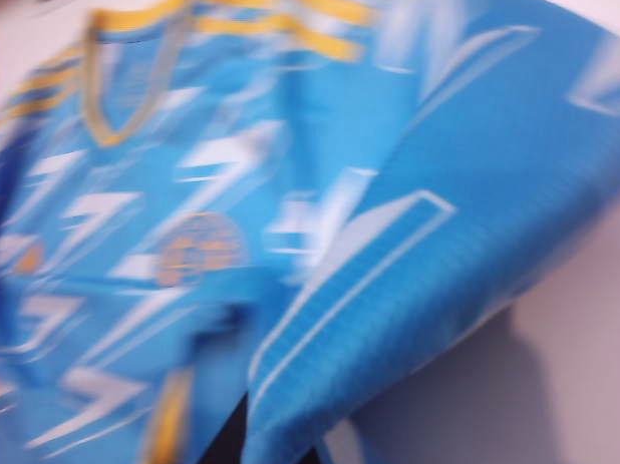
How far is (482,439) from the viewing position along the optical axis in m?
0.16

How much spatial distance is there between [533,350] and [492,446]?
1.44 inches

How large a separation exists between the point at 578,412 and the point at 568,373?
0.01 m

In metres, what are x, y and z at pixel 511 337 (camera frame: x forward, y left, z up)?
(0.163, -0.072, -0.038)

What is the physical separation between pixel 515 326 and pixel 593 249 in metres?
0.04

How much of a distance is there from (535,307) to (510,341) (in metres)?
0.01

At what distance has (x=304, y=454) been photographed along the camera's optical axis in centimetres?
7.8

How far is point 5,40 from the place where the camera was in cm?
52.0

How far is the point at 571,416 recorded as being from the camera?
148 millimetres

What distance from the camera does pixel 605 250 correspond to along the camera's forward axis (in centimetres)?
15.3

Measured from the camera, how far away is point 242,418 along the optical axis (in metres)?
0.09

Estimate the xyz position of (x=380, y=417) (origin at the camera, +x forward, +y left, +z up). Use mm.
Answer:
(183, -28, -74)

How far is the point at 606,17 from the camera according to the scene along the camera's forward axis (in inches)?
6.58

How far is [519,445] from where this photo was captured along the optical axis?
0.15m

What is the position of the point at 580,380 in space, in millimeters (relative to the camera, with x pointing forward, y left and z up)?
(149, -89, -49)

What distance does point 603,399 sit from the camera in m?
0.14

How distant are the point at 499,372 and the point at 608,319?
1.56 inches

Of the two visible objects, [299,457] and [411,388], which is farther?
[411,388]
